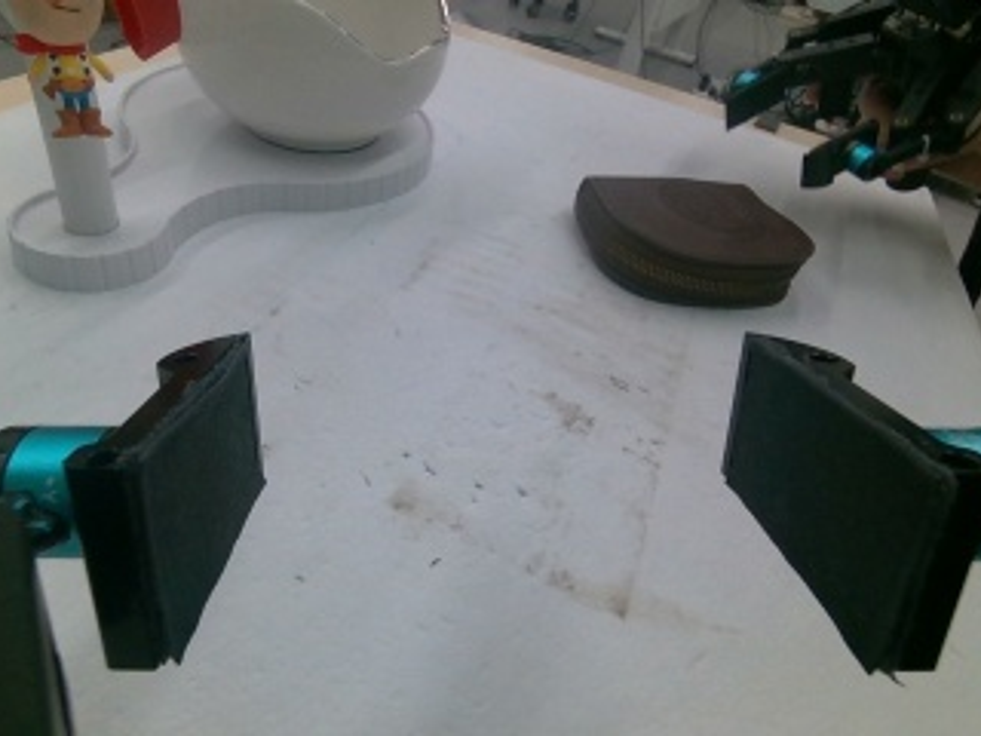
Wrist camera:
sensor-to-brown leather zip pouch distance (metres) = 0.311
Distance (the white egg-shaped bowl located at x=314, y=59, the brown leather zip pouch located at x=694, y=234) (metres) = 0.188
approx. length of the brown leather zip pouch (metres) = 0.112
depth to the white egg-shaped bowl (metres) = 0.284
